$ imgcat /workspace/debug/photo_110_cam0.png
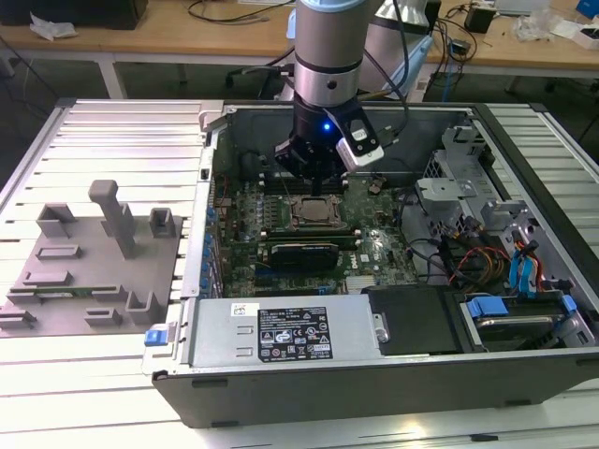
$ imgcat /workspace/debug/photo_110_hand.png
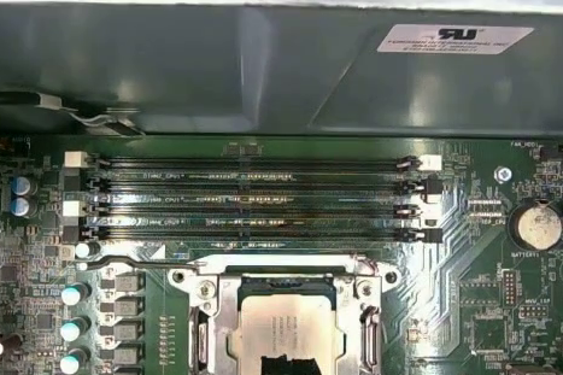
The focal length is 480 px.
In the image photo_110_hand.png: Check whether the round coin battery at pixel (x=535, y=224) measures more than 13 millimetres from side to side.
yes
